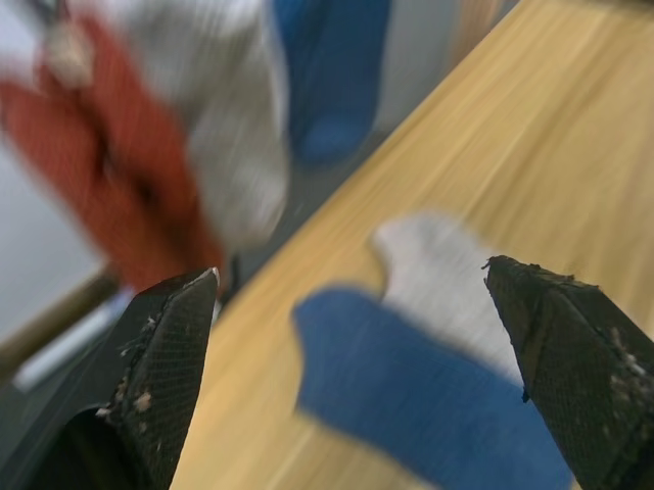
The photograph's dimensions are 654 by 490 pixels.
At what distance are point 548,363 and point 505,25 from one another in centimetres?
47.1

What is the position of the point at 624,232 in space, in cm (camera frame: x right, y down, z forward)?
(20.7, -0.9, 27.5)

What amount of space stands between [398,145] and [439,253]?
11.2cm

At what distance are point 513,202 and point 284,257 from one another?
0.563ft

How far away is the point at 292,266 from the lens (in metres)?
0.277

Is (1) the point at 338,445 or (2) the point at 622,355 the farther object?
(1) the point at 338,445

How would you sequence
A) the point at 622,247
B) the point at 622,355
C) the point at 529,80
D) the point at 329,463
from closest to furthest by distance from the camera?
the point at 622,355
the point at 329,463
the point at 622,247
the point at 529,80

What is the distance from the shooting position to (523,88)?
1.223 ft

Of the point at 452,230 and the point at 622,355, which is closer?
the point at 622,355

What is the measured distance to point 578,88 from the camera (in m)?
0.368

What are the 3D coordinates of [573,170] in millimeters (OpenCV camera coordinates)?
(194, -57, 311)

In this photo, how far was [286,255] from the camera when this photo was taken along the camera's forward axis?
28.2 cm

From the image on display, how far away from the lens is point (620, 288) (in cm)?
25.1

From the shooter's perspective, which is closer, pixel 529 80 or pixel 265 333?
pixel 265 333

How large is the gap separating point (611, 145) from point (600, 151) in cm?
1.3

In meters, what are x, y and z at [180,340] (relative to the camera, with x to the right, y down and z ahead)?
(-0.027, 0.018, 0.076)

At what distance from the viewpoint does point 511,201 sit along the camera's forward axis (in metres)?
0.297

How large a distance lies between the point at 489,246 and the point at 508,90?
7.23 inches

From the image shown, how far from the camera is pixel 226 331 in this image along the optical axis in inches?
10.03

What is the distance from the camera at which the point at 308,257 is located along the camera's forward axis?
0.918 feet

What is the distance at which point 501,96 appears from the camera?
1.207 feet

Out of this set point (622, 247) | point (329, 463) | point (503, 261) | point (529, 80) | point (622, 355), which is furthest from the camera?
point (529, 80)

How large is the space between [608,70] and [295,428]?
1.380 feet
